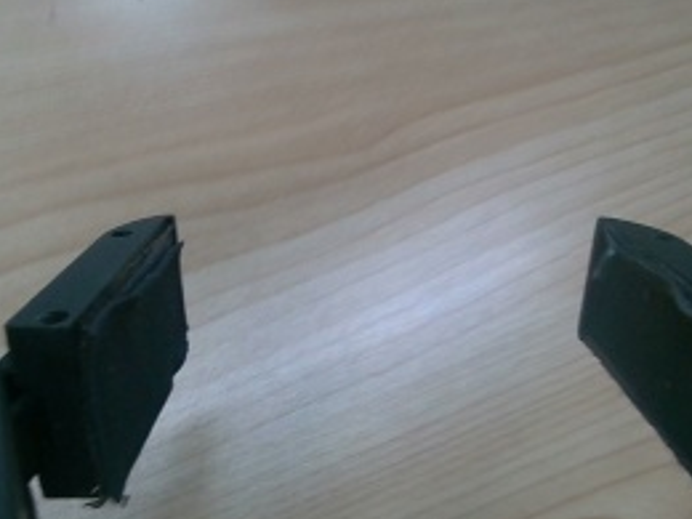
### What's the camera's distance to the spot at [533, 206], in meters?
0.180 m

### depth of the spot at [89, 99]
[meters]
0.173 m

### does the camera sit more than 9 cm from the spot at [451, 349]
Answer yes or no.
yes

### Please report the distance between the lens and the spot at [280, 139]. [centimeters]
17.7 cm

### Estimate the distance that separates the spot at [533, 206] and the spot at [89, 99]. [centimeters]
13.9 cm

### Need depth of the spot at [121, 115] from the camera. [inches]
6.8 in

